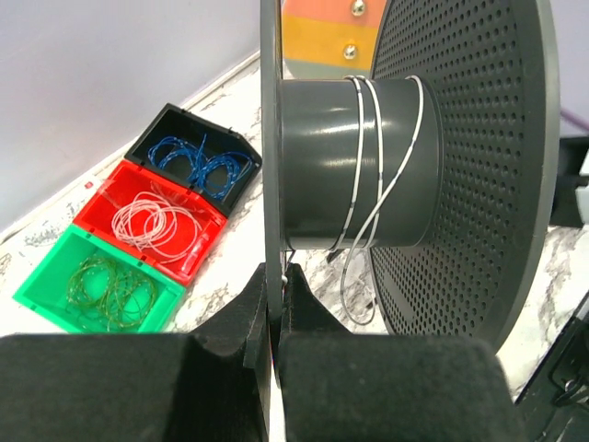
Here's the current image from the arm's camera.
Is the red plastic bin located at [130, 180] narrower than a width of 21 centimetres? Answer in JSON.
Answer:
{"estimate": true}
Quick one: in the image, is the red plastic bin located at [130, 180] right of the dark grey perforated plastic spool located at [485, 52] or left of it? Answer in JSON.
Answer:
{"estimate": "left"}
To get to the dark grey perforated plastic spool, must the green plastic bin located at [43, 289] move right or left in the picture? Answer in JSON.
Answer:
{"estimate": "right"}
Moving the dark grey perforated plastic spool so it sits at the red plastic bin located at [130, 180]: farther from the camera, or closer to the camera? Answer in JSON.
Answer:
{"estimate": "farther"}
